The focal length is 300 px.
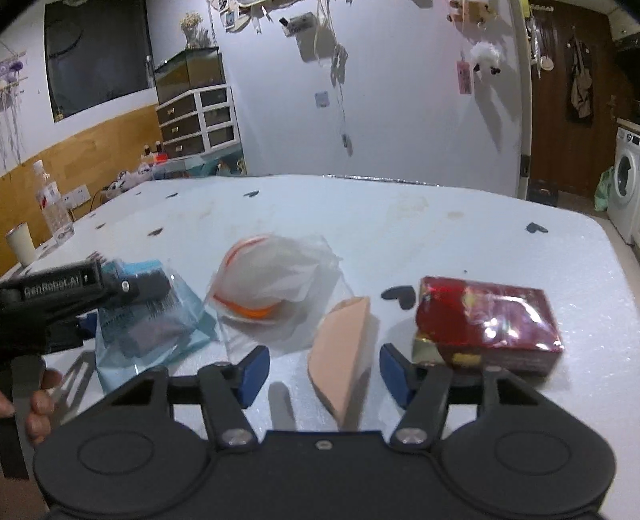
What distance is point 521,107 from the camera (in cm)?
60.9

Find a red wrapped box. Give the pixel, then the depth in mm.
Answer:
(484,320), 146 mm

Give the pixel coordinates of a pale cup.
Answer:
(20, 243)

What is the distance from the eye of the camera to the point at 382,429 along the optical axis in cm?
13.4

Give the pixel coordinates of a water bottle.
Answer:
(52, 203)

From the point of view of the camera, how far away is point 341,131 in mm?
974

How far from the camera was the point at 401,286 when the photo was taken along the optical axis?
0.23 meters

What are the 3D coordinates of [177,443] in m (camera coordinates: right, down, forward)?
(-0.031, 0.034, 0.049)

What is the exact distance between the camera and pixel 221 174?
1214 mm

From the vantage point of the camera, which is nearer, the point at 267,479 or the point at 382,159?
the point at 267,479

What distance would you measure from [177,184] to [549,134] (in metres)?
2.88

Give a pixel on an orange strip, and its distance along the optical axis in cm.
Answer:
(256, 312), 20.9 cm

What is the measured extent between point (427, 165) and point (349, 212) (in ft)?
2.18

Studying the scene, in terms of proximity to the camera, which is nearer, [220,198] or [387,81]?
[220,198]

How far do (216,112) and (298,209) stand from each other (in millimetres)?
1038

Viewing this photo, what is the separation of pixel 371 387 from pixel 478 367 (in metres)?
0.06

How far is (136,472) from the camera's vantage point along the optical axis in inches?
1.49

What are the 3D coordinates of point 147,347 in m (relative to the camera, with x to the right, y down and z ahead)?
(-0.132, 0.051, 0.187)

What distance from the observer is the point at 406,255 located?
0.26 m

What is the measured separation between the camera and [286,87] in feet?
3.18

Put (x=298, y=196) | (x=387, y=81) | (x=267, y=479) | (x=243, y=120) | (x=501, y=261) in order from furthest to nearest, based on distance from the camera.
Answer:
(x=243, y=120) > (x=387, y=81) > (x=298, y=196) > (x=501, y=261) > (x=267, y=479)
